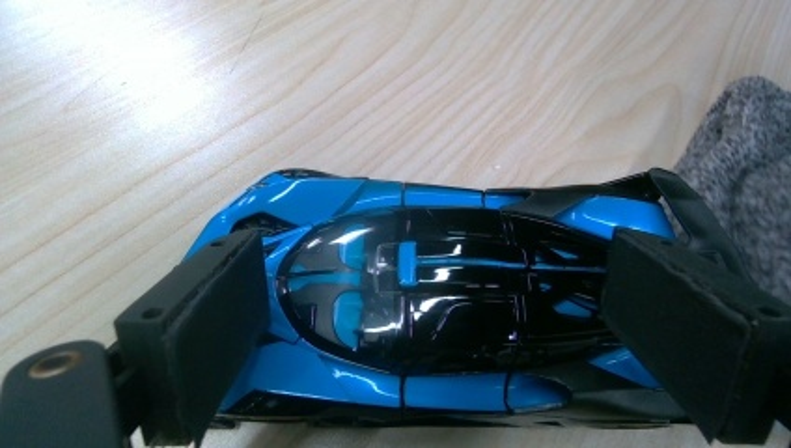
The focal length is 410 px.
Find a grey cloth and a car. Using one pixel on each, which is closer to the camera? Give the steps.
Grey cloth: at (734, 163), depth ≈ 13.9 cm
Car: at (437, 327), depth ≈ 9.4 cm
Compare the depths: 9.4 < 13.9
Closer to the camera: car
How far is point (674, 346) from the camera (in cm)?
6.9
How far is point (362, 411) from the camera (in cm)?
9.1
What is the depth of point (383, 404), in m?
0.091
